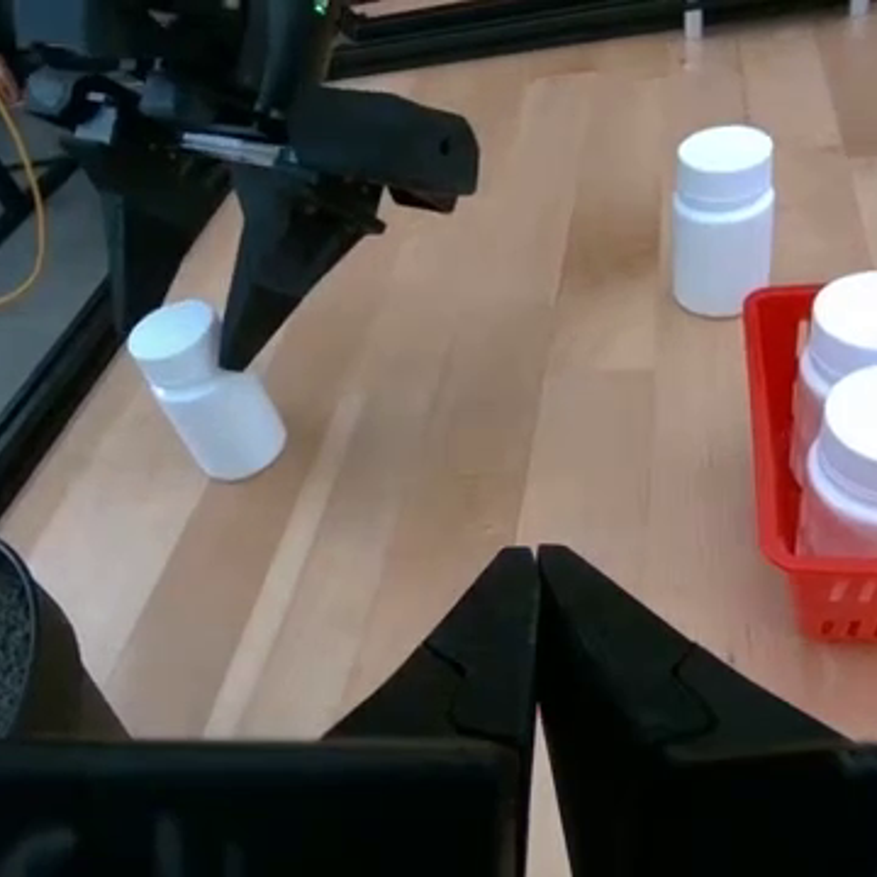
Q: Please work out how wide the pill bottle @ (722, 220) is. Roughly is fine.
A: 4 cm.
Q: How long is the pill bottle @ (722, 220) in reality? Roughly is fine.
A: 7 cm.
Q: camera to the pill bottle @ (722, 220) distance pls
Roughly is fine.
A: 30 cm.
